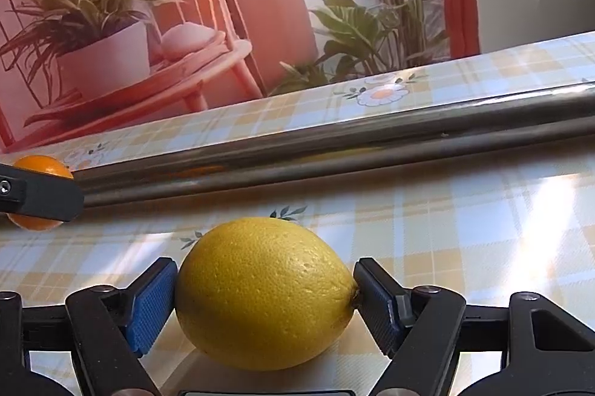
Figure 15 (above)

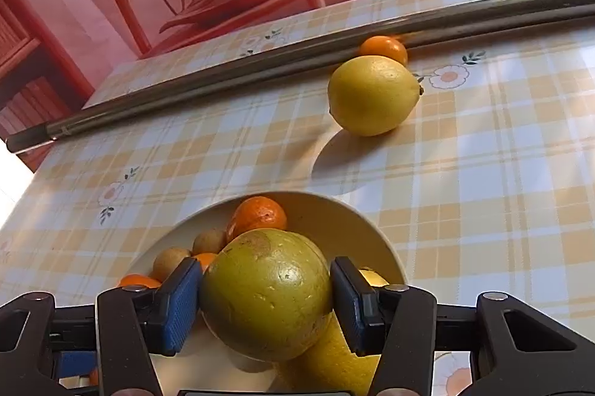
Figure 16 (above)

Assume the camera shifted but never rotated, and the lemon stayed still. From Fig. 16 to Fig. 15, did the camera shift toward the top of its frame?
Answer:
yes
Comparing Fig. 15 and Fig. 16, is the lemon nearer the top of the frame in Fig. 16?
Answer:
yes
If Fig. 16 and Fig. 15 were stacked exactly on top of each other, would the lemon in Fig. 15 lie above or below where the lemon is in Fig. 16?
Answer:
below
